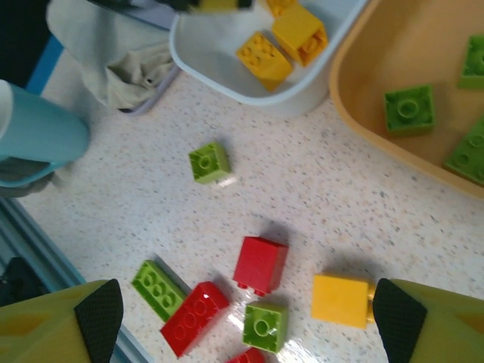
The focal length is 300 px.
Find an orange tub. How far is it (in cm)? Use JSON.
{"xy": [404, 43], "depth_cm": 24.7}
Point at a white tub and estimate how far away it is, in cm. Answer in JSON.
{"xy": [206, 41], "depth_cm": 31.6}
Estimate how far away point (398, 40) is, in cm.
24.6
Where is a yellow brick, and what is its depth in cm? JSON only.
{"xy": [342, 299], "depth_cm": 20.9}
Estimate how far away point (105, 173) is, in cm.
38.1
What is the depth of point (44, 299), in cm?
7.5
